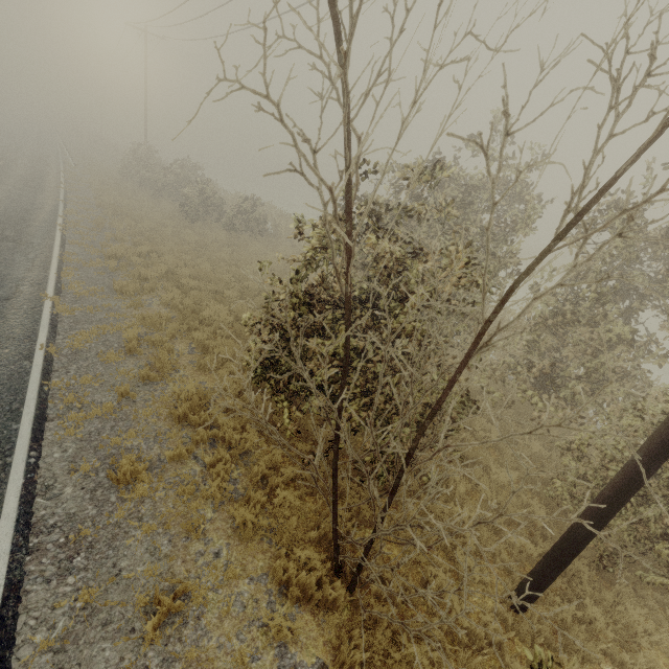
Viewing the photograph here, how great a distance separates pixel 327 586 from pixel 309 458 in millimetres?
2129

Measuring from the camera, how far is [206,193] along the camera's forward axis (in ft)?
74.0

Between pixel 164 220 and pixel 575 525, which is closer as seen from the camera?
pixel 575 525

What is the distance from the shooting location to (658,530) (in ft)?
18.1

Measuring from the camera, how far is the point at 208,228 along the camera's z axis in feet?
71.6

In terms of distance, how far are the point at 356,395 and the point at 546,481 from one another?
5.77m

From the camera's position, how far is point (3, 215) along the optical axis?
1572cm

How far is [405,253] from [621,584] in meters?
7.29

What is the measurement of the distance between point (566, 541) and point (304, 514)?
13.8ft

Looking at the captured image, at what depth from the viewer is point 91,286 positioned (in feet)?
39.3

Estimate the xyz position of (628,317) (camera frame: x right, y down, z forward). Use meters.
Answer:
(7.26, -0.43, 8.26)

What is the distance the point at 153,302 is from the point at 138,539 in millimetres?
8813

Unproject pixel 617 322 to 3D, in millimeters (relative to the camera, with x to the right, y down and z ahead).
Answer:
(6462, -275, 7645)

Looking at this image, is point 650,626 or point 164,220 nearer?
point 650,626

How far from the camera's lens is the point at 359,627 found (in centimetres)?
481

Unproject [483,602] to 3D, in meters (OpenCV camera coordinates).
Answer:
(2.50, 4.50, 5.61)

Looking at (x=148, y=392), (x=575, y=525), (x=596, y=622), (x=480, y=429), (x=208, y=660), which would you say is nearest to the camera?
(x=208, y=660)

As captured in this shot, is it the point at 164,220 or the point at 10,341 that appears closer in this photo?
the point at 10,341

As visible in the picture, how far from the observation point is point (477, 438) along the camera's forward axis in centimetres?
913

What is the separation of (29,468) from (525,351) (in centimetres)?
1134

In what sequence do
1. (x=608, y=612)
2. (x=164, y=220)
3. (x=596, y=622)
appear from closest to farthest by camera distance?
(x=596, y=622) → (x=608, y=612) → (x=164, y=220)

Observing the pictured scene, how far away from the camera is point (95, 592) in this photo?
4.47 meters

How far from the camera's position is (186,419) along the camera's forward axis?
24.4 feet
